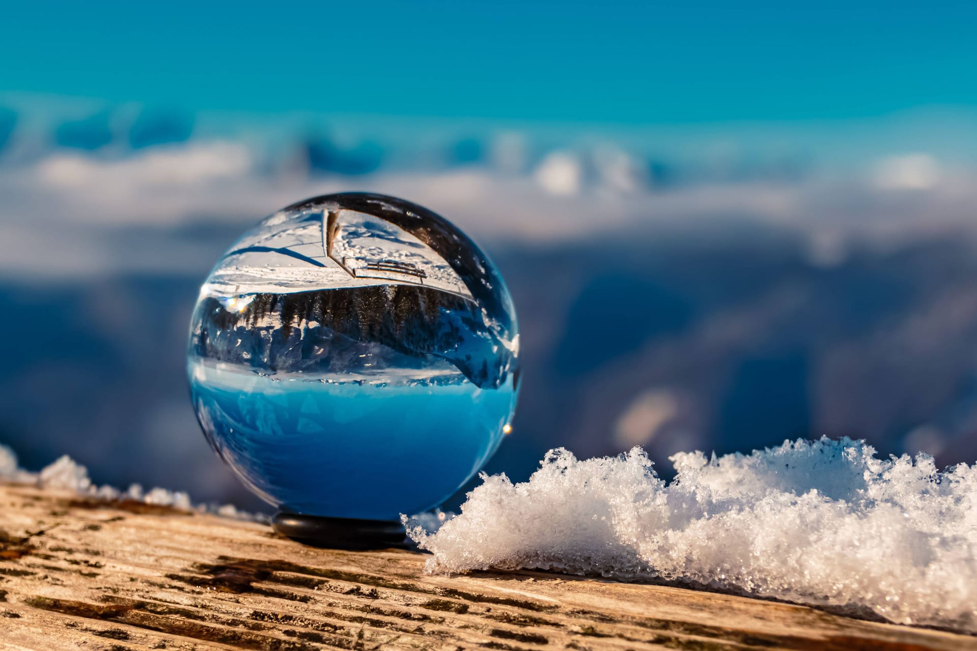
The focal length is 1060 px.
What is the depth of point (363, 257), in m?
0.257
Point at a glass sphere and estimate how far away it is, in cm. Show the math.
Position in the image: (354, 356)
Endpoints: (191, 342), (516, 374)
Span in the image = sqrt((516 - 191)**2 + (374 - 342)**2) = 327 px
True span ~ 8.0 cm
Depth = focal length * true span / span in the image = 1060 * 8.0 / 327 = 25.9 cm
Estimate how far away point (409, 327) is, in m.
0.251
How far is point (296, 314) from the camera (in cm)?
25.2
